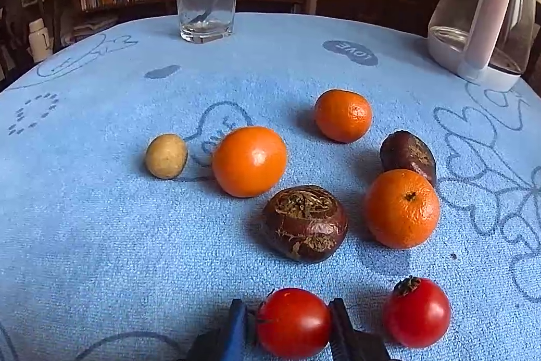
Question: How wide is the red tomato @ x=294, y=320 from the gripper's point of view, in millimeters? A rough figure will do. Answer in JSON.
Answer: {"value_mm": 26}

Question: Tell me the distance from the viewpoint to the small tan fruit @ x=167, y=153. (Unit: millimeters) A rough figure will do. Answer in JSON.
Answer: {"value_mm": 165}

